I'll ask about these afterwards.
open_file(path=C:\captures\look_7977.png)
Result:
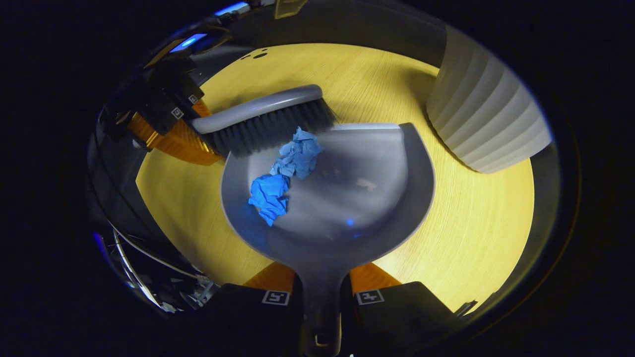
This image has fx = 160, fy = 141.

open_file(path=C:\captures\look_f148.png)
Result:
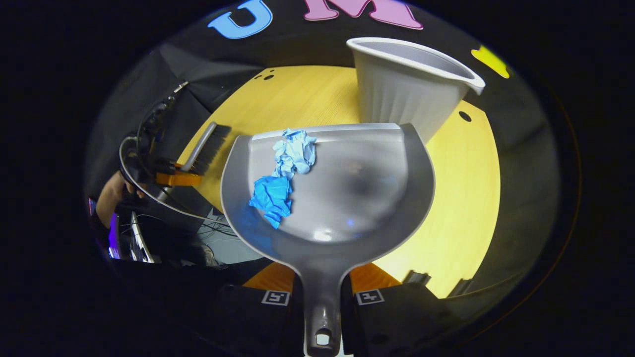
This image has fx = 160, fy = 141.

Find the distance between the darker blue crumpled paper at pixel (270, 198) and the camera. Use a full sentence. The estimated depth of the darker blue crumpled paper at pixel (270, 198) from the camera is 14.0 centimetres.
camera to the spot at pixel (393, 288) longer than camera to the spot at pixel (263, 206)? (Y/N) N
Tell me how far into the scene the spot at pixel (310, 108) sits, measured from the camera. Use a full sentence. From where the picture was taken, the spot at pixel (310, 108) is about 22.4 centimetres away.
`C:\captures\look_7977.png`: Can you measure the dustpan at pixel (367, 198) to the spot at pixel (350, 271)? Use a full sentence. Measured point to point, the dustpan at pixel (367, 198) and the spot at pixel (350, 271) are 7.9 centimetres apart.
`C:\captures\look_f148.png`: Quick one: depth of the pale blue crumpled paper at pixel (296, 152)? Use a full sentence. The pale blue crumpled paper at pixel (296, 152) has a depth from the camera of 14.4 centimetres.
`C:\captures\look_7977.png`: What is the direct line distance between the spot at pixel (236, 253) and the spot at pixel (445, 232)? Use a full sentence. The distance from the spot at pixel (236, 253) to the spot at pixel (445, 232) is 25.3 centimetres.
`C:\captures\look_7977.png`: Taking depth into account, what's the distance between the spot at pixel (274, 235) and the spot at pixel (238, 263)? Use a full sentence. The real-world distance between the spot at pixel (274, 235) and the spot at pixel (238, 263) is approximately 8.2 centimetres.
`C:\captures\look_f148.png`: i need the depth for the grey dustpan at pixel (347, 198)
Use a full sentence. The distance between the lens and the grey dustpan at pixel (347, 198) is 13.7 centimetres.
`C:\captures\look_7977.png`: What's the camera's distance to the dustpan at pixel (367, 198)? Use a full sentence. The depth at the dustpan at pixel (367, 198) is 14.6 centimetres.
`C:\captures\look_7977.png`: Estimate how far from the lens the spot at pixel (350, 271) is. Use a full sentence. Relative to the camera, the spot at pixel (350, 271) sits at a depth of 9.4 centimetres.
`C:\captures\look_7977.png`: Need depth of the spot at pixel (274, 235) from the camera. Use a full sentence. From where the picture was taken, the spot at pixel (274, 235) is about 14.1 centimetres away.
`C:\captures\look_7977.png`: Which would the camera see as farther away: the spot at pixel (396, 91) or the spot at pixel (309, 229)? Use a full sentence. Ranking the spot at pixel (396, 91) and the spot at pixel (309, 229) by depth, the farther comes out as the spot at pixel (396, 91).
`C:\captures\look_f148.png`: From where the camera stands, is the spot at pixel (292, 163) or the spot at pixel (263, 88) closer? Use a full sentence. Of the two, the spot at pixel (292, 163) and the spot at pixel (263, 88), the one nearest the camera is the spot at pixel (292, 163).
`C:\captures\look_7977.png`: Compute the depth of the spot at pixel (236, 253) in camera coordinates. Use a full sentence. The spot at pixel (236, 253) is at a depth of 15.9 centimetres.
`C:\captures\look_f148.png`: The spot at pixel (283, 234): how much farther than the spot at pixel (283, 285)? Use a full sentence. The difference in camera distance, the spot at pixel (283, 234) minus the spot at pixel (283, 285), is 6.4 centimetres.
